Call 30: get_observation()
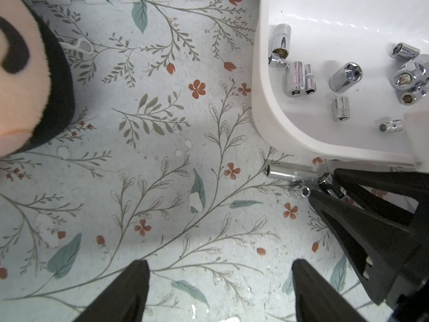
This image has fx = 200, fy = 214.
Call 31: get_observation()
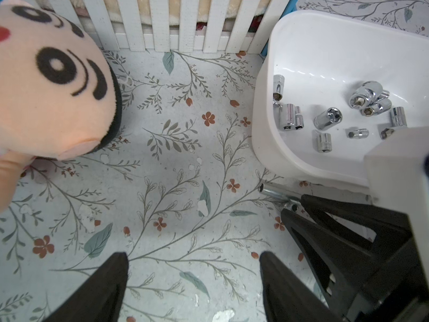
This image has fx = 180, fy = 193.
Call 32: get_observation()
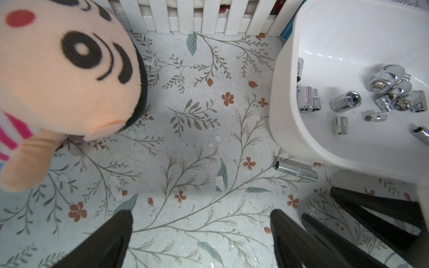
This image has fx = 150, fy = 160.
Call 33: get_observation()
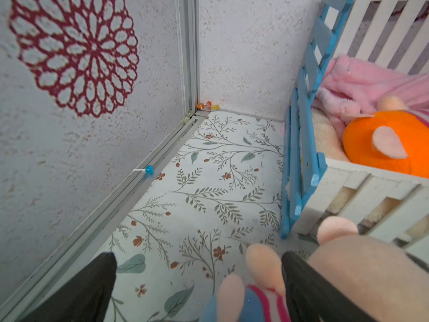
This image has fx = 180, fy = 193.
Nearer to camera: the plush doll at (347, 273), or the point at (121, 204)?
plush doll at (347, 273)
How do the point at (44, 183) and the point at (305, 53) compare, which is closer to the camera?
point at (44, 183)
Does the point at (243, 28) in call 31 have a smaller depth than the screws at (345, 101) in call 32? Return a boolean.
false
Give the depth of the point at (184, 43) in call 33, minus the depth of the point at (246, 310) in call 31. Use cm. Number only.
21.3
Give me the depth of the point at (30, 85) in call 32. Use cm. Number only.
8.7
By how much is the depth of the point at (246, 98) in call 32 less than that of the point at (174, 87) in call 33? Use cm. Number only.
21.2
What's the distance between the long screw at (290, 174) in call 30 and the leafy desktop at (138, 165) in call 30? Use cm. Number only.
13.3
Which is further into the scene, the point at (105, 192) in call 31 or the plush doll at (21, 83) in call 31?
point at (105, 192) in call 31
